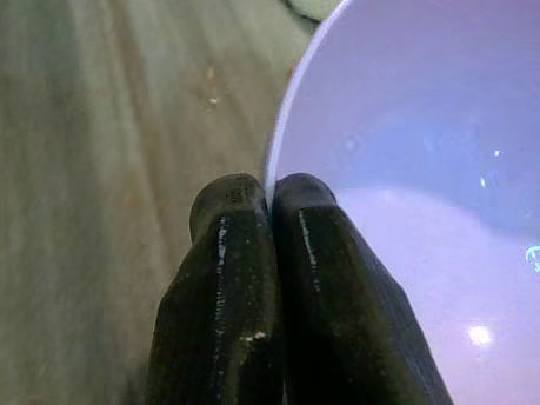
Query: I'd like the distance from the camera to the spot at pixel <519, 131>.
Result: 151 mm
Query: Checking: how far is the spot at pixel <193, 178> from my camera right now?
Result: 173 mm
Query: How far away from the viewer does the spot at pixel <524, 397> sit?
Result: 141 mm
Query: The spot at pixel <266, 217>: less than 200 mm from camera?
Result: yes
